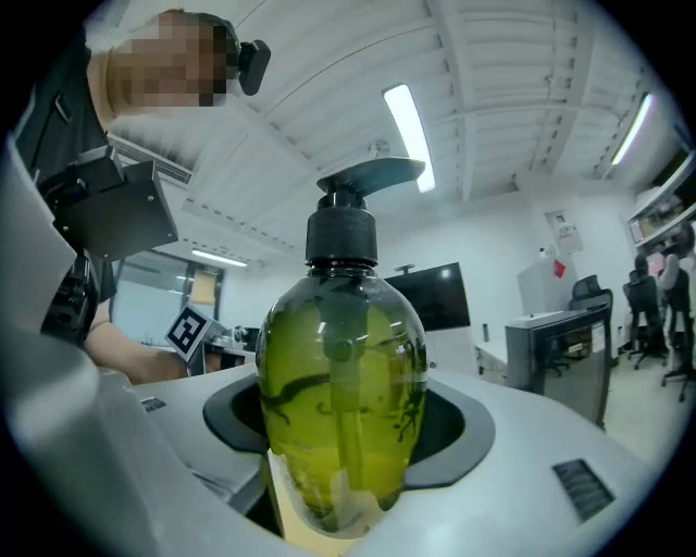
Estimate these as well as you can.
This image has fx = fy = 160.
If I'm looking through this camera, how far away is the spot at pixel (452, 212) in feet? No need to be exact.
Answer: 8
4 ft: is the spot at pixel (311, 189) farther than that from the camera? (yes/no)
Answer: yes
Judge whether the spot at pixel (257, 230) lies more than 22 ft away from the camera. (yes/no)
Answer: no
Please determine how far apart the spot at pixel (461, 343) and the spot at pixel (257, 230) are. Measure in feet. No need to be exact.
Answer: 14
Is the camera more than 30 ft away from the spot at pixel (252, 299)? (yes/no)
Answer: no
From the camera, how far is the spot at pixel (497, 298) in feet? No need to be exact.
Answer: 6
